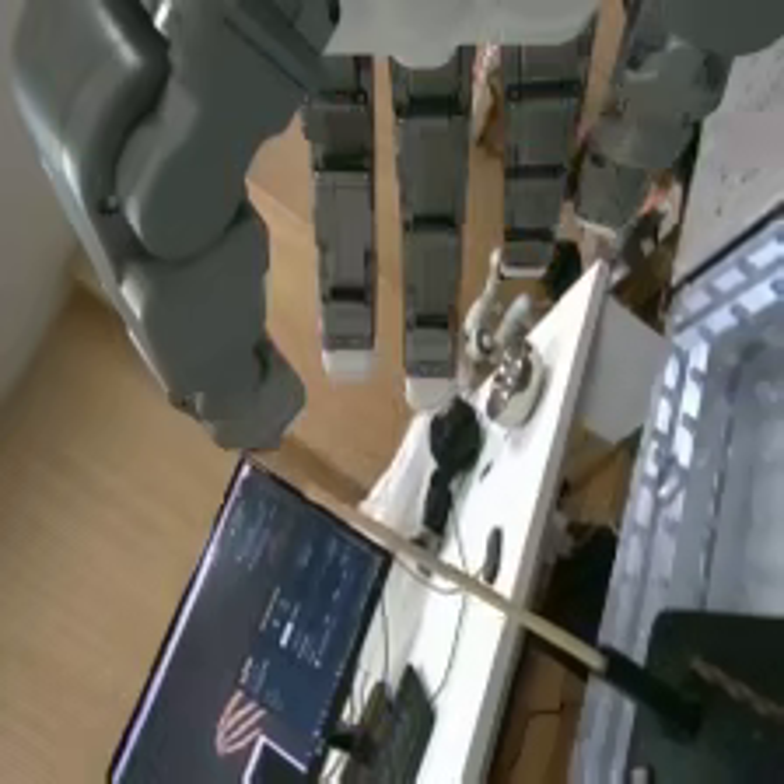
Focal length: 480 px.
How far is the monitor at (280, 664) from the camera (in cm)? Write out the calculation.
True span ≈ 32.6 cm
Endpoints: (176, 620), (347, 693)
Span in the image = √((347 − 176)² + (693 − 620)²) = 186 px
Depth = focal length × true span ÷ span in the image = 480 × 32.6 ÷ 186 = 84.1 cm
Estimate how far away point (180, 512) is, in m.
2.551
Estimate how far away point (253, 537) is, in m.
0.896
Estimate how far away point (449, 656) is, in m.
0.664
